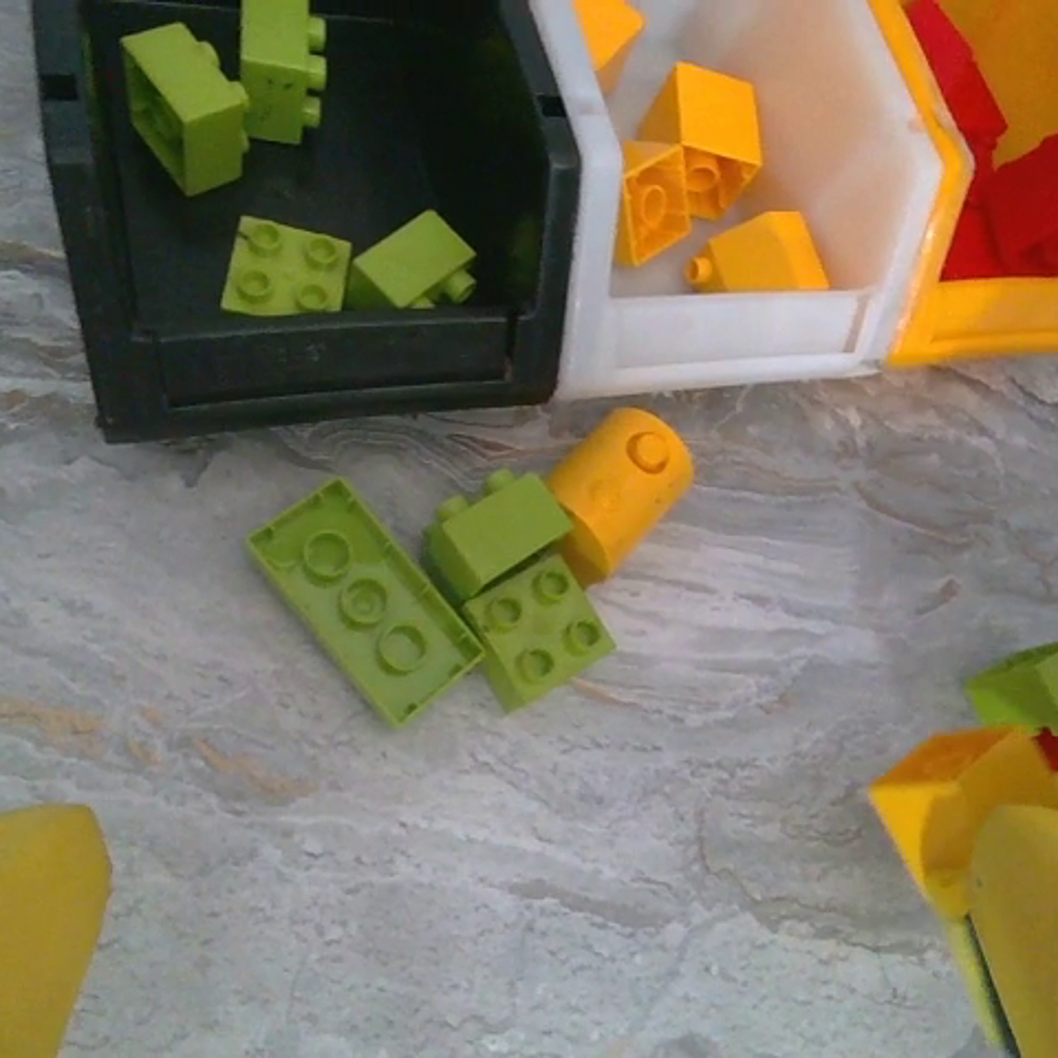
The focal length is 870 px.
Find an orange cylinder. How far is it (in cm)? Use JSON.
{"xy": [620, 486], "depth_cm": 24.5}
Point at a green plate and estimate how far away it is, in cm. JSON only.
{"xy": [362, 600], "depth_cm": 23.3}
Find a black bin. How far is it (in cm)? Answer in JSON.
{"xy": [338, 373], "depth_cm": 22.4}
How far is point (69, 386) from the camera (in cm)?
23.7
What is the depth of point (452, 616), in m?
0.233
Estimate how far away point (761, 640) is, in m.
0.276
